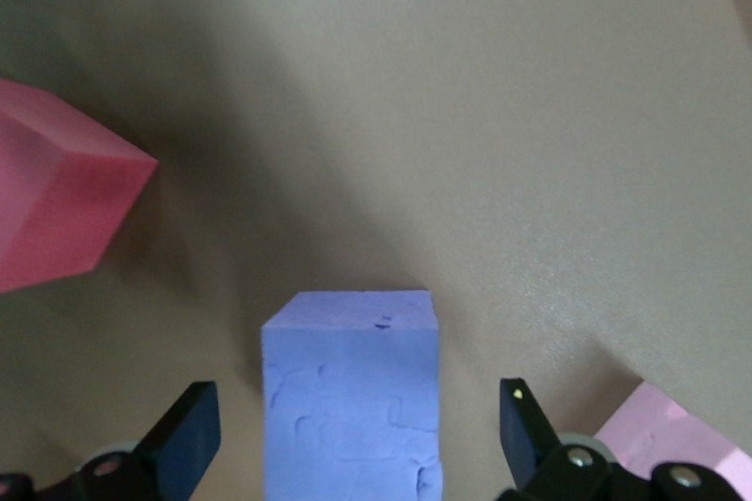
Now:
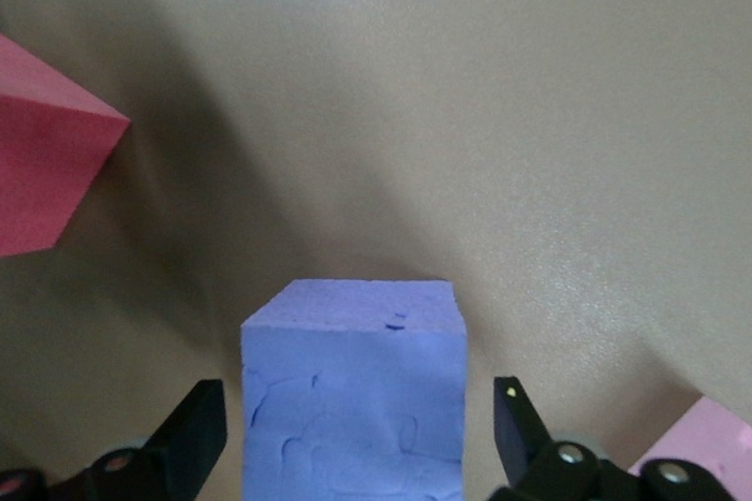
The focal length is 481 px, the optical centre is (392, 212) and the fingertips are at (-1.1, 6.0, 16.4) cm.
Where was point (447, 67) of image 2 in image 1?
[422, 112]
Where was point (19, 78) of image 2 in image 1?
[73, 133]
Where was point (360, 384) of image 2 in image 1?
[356, 372]
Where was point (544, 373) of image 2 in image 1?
[511, 366]
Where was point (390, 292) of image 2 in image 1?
[379, 300]
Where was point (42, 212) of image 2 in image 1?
[86, 242]
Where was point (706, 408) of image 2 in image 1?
[645, 391]
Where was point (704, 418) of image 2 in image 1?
[642, 398]
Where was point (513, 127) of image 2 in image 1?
[478, 160]
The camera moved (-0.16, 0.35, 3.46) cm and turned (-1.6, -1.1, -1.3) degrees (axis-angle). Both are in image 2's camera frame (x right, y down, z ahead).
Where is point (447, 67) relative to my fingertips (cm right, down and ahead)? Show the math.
Match in image 1: (422, 112)
Lens distortion: small
Corrected for the turn = (422, 112) rotated by (1.6, 1.1, 1.3) degrees = (434, 99)
Disparity in y = 99 − 67 = 32 px
Pixels from centre = 99 − 212 = -113 px
Depth = (focal length × move down − pixels from centre × move ahead) / disparity = (481 × 0.35 − (-113) × 3.46) / 32 = (168.35 − (-390.98)) / 32 = 559.33 / 32 = 17.5 cm
Right of the camera = (x − centre x) × depth / focal length = (447 − 392) × 17.5 / 481 = 2.0 cm
Down from the camera = (y − centre y) × depth / focal length = (67 − 212) × 17.5 / 481 = -5.3 cm
Offset = (right, down, depth) − fingertips = (2.0, -5.3, 17.5) − (-1.1, 6.0, 16.4) = (3.1, -11.3, 1.1) cm
Is that point where the fingertips would close? no
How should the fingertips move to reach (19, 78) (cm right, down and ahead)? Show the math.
Match in image 1: (73, 133)
Lens distortion: small
Corrected for the turn = (73, 133) rotated by (1.6, 1.1, 1.3) degrees = (87, 113)
Disparity in x = 87 − 19 = 68 px
Pixels from centre = 87 − 392 = -305 px
Depth = (focal length × move right − pixels from centre × move ahead) / disparity = (481 × (-0.16) − (-305) × 3.46) / 68 = (-76.96 − (-1055.3)) / 68 = 978.34 / 68 = 14.4 cm
Right of the camera ≈ -11.3 cm
Down from the camera ≈ -4.1 cm
Offset = (right, down, depth) − fingertips = (-11.3, -4.1, 14.4) − (-1.1, 6.0, 16.4) = (-10.2, -10.1, -2.0) cm
Is that point where the fingertips would close? no
